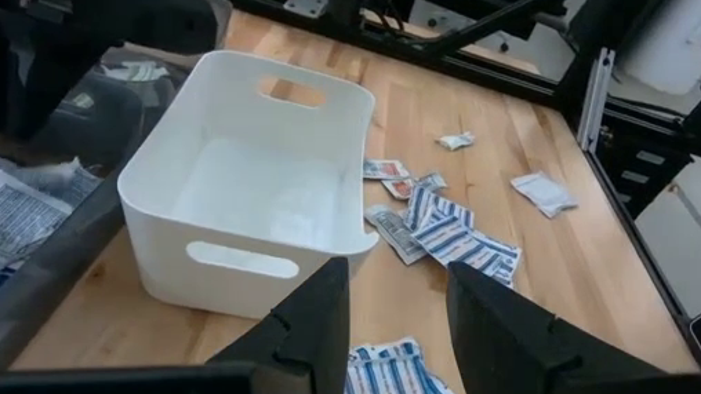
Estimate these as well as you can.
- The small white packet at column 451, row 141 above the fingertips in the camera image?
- yes
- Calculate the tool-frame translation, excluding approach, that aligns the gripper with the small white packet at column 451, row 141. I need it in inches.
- 3.6 in right and 2.2 in down
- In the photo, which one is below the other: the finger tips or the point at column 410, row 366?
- the point at column 410, row 366
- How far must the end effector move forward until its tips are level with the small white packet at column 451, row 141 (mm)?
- 410 mm
